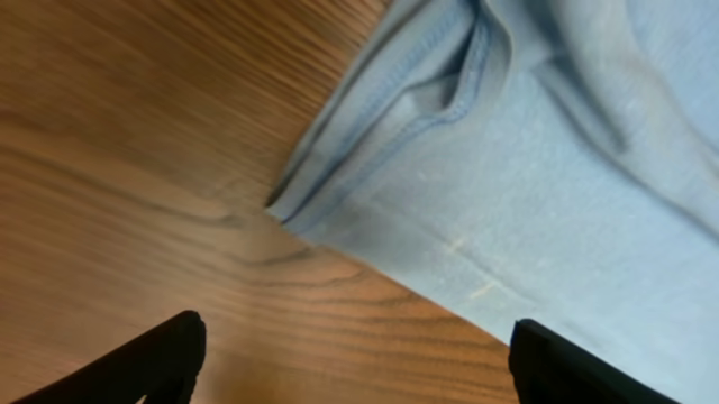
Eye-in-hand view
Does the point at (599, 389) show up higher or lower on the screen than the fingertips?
lower
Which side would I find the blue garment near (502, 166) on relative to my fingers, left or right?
right
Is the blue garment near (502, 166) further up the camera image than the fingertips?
yes
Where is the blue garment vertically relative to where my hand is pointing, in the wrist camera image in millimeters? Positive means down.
-13
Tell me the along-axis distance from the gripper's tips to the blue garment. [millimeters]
88
